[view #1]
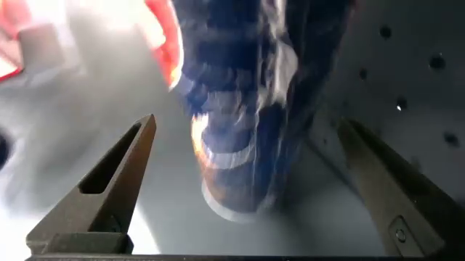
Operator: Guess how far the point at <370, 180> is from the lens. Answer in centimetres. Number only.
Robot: 9.3
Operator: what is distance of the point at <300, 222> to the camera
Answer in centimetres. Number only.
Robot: 17.4
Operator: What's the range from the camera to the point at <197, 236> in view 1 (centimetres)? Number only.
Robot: 17.5
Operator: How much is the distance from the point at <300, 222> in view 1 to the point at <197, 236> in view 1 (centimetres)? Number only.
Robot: 7.6
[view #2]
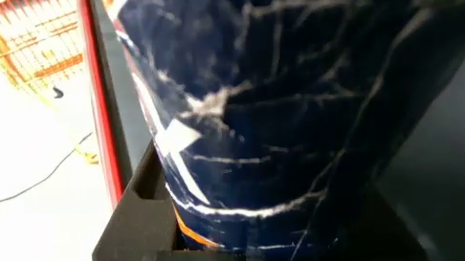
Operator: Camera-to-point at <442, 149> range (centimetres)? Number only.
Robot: 19.3
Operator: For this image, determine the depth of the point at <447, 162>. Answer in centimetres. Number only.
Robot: 18.8
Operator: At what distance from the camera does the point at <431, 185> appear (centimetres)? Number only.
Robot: 18.3
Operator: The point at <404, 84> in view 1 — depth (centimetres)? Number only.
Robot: 11.0
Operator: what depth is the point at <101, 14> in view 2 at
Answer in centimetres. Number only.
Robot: 26.3
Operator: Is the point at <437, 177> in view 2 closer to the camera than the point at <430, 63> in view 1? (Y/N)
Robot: N
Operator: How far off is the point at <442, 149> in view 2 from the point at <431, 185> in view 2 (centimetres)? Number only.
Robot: 2.6
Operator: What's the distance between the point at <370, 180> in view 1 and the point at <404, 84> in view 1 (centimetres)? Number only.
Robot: 5.1
